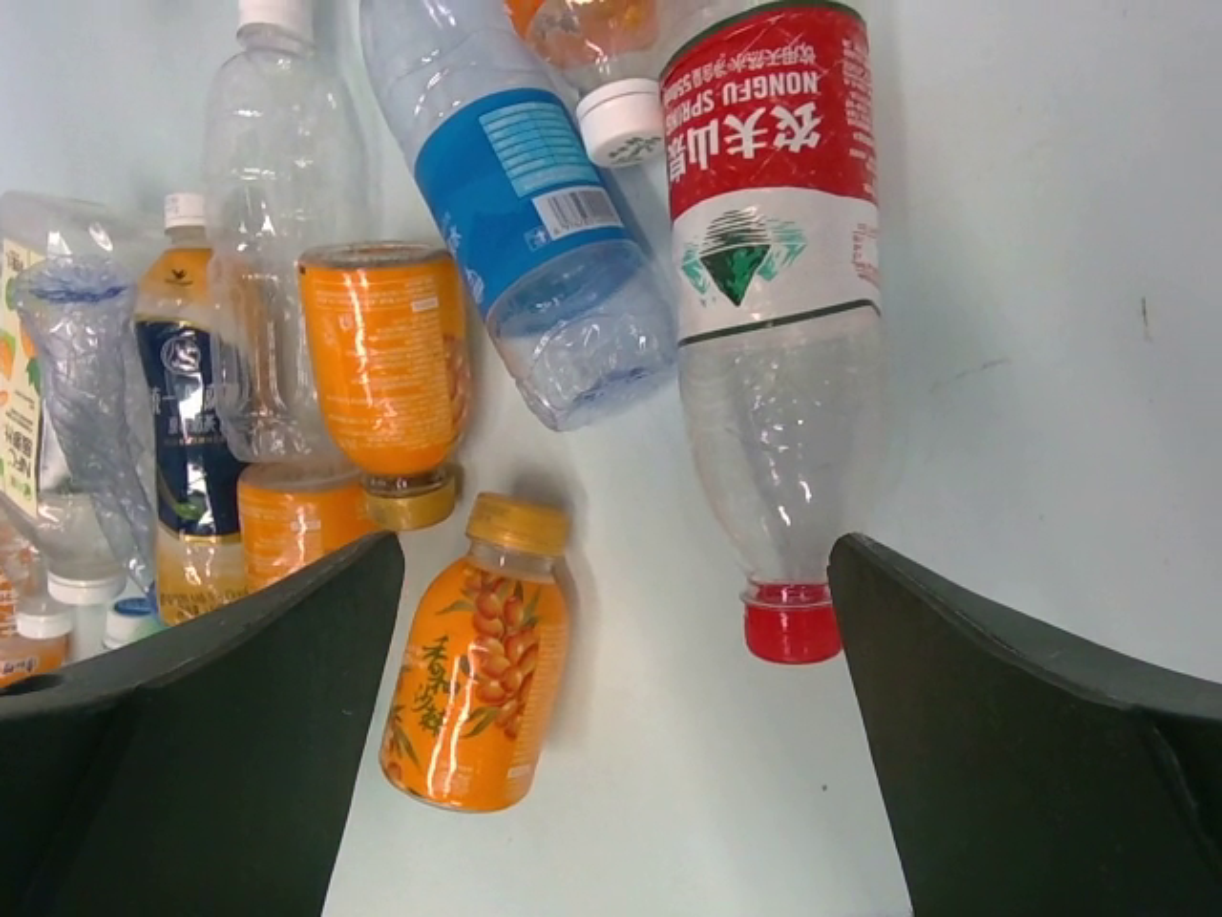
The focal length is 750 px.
Can you estimate how wide the orange bottle at (x=485, y=654) actually is in metres? -> That'd be about 0.059 meters.
The orange bottle at (x=485, y=654): how long in metres? -> I'd put the orange bottle at (x=485, y=654) at 0.116 meters.
closer to camera: the orange bottle at (x=485, y=654) or the red-and-white label at (x=766, y=96)? -> The red-and-white label is the nearer one.
camera to the blue-labelled bottle at (x=566, y=291) distance pls
[metres] -> Somewhere near 0.245 meters.
